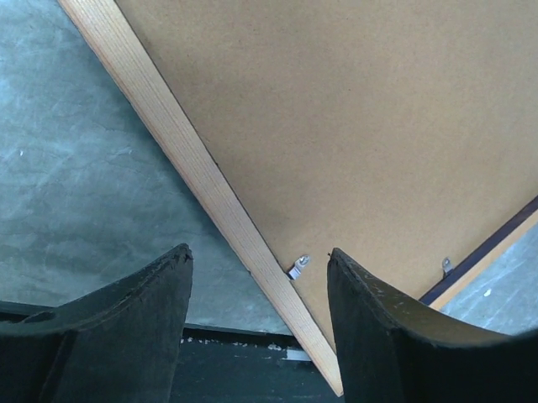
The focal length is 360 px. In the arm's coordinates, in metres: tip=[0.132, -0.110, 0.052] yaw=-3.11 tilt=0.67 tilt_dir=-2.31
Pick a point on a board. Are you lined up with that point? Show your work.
Board: pixel (386, 117)
Spot straight below the gripper: (229, 216)
Offset right in the image ≈ 0.094 m
Offset up in the image ≈ 0.039 m
Image right, in the arm's axes = (cos(yaw), sin(yaw)) = (cos(-3.11), sin(-3.11)) = (-1.000, -0.032)
Image up, in the arm's axes = (-sin(yaw), cos(yaw)) = (0.032, -1.000)
Move = offset right * image right + offset up * image up = 0.094 * (-1.000, -0.032) + 0.039 * (0.032, -1.000) = (-0.093, -0.042) m
New position = tip + move = (0.132, -0.110) + (-0.093, -0.042) = (0.039, -0.152) m
Length of the move = sqrt((-0.093)^2 + (-0.042)^2) = 0.102 m
Lined up (within 0.02 m)? 0.102 >= 0.02, so no
